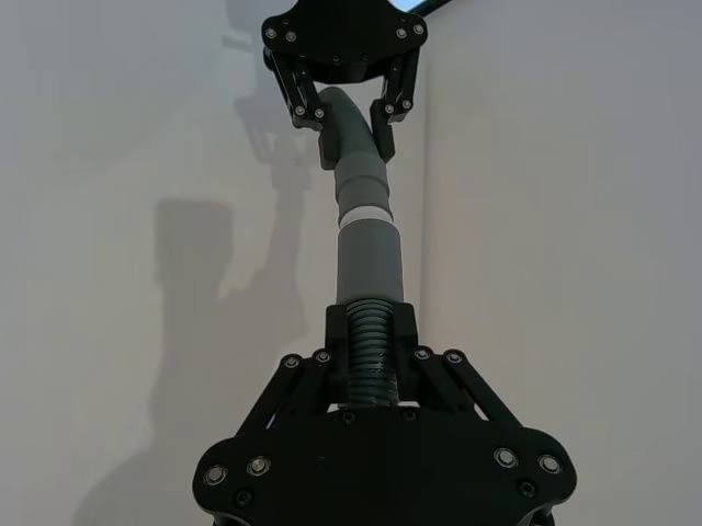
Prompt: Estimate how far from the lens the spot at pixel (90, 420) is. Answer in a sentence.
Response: The depth is 253 mm.

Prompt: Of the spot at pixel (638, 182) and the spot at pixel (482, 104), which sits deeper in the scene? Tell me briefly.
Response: The spot at pixel (482, 104), by depth.

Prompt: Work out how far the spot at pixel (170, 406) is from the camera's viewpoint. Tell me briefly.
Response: Roughly 283 mm.

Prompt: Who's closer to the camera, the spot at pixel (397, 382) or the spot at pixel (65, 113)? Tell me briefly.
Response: Looks like the spot at pixel (397, 382).

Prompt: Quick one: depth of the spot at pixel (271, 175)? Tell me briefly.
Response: About 371 mm from the camera.

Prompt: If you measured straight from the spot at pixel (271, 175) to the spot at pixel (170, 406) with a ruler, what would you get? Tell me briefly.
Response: Around 198 mm.

